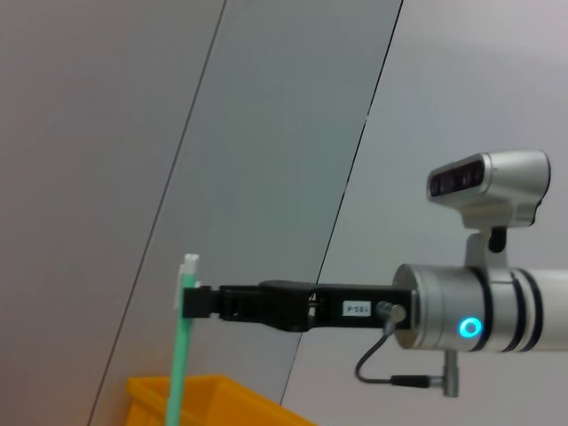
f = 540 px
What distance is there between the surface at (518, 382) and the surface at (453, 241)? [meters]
0.196 meters

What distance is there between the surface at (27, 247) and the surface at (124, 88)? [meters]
0.144 meters

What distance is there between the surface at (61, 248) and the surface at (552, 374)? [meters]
0.595 meters

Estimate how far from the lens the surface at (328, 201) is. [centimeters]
80.5 centimeters

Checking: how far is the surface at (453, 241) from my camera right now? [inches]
29.9 inches

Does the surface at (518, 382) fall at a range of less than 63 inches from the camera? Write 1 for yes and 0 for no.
1

